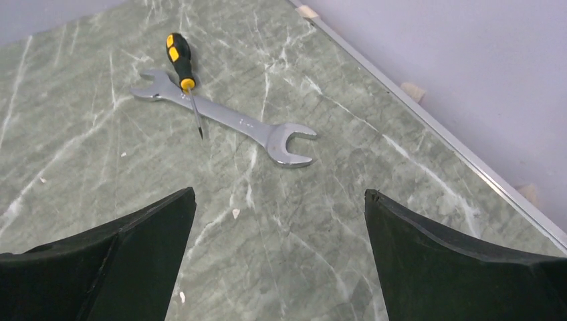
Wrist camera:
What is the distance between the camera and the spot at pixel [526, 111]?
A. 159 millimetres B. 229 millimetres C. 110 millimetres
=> B
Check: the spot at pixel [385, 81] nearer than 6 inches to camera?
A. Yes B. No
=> B
